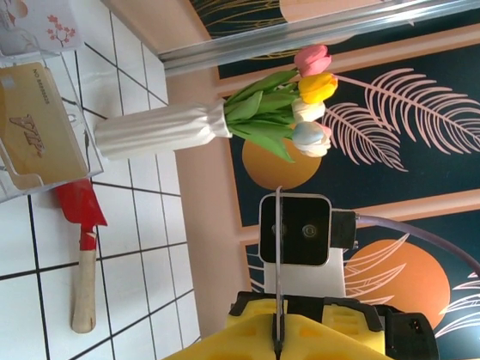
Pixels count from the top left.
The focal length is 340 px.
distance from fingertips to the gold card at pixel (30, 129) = 268mm.
